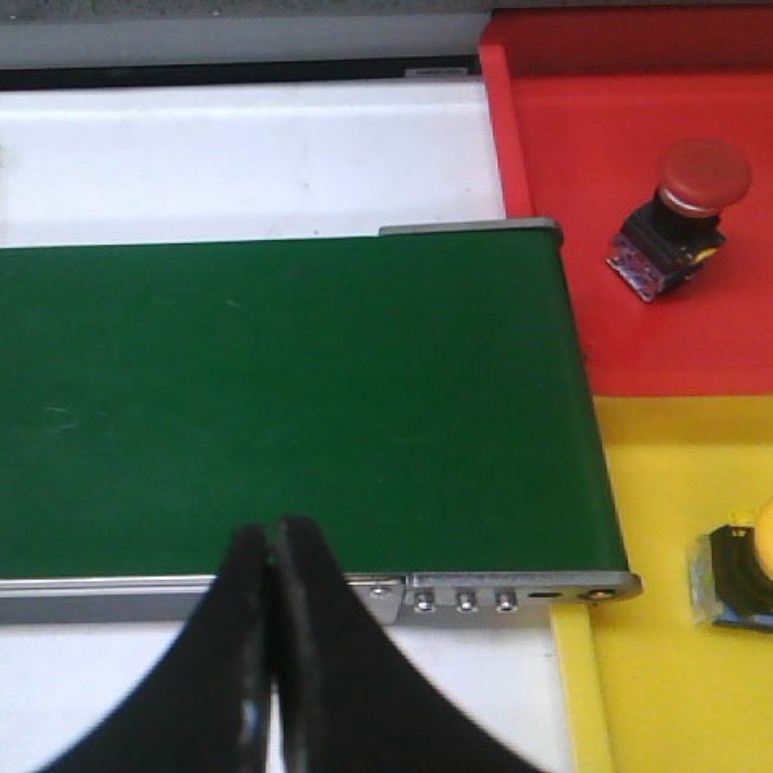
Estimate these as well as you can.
Is it true that the red-capped button at (706, 176) is anywhere but the right half of the image?
no
From which side should air be blown at the red-capped button at (706, 176) to move it away from the photo's middle, right or left?
left
A puck slides from the yellow tray at (667, 693) horizontally toward the left border of the image. Will it go over the image's central vertical line?
yes
